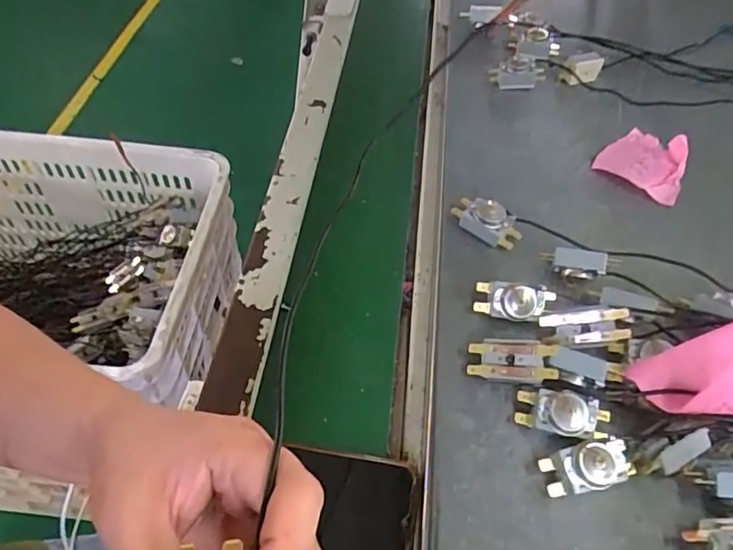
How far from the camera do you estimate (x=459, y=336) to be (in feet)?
1.366

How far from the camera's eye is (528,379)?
37.4 centimetres

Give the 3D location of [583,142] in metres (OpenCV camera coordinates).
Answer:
(0.216, -0.132, 0.560)

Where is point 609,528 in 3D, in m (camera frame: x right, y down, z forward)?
(0.145, 0.151, 0.335)

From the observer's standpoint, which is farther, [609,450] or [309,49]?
[309,49]

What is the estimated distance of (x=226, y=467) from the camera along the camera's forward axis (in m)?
0.196

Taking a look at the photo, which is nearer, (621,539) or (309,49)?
(621,539)

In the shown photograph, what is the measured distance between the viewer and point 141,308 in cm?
66.9

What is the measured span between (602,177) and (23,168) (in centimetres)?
75.6

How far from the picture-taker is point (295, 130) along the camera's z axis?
0.598 m

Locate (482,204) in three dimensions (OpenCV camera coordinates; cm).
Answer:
(9.7, -6.0, 47.0)

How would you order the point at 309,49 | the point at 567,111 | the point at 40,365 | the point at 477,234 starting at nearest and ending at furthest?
1. the point at 40,365
2. the point at 477,234
3. the point at 567,111
4. the point at 309,49

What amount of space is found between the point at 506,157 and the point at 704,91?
0.310 metres

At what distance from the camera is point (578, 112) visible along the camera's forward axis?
59.4 cm

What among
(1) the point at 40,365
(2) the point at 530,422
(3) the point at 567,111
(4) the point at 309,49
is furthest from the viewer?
(4) the point at 309,49

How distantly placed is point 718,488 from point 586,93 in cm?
43.3

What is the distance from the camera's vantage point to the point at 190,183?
0.779 metres

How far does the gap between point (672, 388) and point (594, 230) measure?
18.6 centimetres

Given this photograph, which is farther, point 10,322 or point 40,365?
point 10,322

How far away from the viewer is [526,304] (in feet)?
1.341

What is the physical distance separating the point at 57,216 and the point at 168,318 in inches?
15.46

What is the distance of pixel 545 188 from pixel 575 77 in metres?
0.184

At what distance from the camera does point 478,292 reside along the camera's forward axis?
422mm
